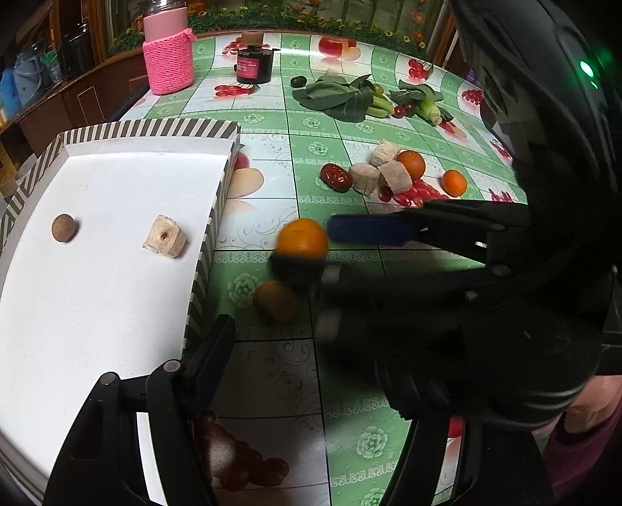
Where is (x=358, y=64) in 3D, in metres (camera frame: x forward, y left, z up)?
(0.378, -0.125, 0.406)

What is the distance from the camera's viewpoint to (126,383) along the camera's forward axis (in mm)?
63

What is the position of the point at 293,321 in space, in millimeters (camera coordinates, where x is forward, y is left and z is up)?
(140, 4, -40)

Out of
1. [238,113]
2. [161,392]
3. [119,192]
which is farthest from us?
[238,113]

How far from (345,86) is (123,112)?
324 mm

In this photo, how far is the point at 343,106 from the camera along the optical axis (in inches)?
10.26

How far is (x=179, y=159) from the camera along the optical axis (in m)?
0.187

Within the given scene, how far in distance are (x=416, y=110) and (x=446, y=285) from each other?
403 millimetres

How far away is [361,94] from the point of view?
0.827 feet

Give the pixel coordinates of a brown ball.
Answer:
(63,228)

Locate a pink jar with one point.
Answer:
(167, 58)

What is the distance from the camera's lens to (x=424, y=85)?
0.330 metres

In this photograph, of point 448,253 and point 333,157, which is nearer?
point 448,253

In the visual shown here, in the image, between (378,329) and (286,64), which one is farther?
(286,64)

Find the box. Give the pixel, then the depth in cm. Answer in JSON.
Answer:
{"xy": [155, 129], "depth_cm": 16.8}

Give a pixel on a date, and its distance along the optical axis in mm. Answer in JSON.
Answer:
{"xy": [336, 177], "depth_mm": 188}

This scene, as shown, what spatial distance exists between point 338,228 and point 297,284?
59mm

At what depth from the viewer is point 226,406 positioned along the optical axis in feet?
0.357

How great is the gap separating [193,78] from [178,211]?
0.991 ft

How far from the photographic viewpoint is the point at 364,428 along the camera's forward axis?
11.0cm

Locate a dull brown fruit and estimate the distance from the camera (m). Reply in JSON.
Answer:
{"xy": [274, 299], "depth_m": 0.127}

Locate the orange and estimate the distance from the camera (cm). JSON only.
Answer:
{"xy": [303, 238], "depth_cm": 13.5}

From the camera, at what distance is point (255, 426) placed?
105mm
